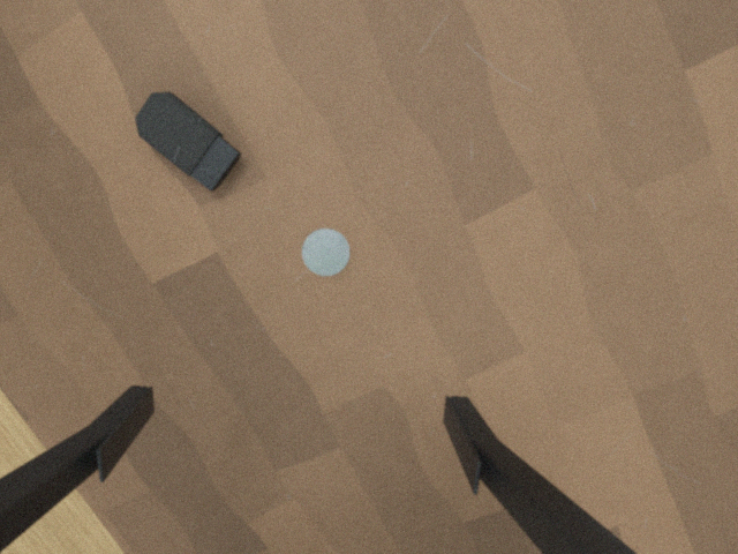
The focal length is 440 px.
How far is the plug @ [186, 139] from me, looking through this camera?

Looking through the camera, the plug @ [186, 139] is about 20.2 cm away.

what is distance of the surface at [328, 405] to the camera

The depth of the surface at [328, 405] is 25.1 cm.

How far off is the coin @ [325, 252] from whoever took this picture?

The coin @ [325, 252] is at a depth of 22.9 cm.

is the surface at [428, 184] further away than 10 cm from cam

yep

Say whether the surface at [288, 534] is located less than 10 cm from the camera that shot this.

nope

